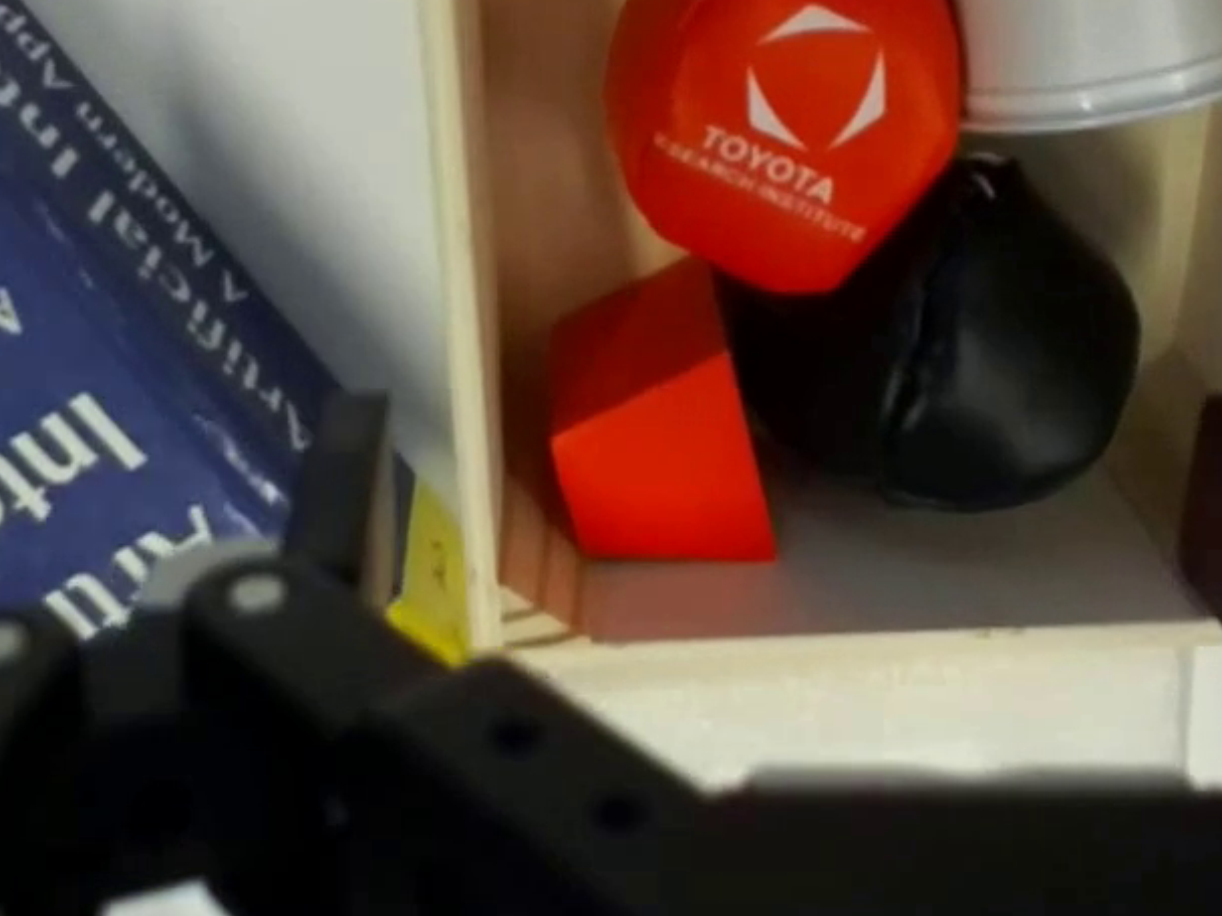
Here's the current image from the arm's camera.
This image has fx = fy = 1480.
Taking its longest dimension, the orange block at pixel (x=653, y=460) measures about 0.048m.
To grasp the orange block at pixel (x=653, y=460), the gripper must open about 0.031m.
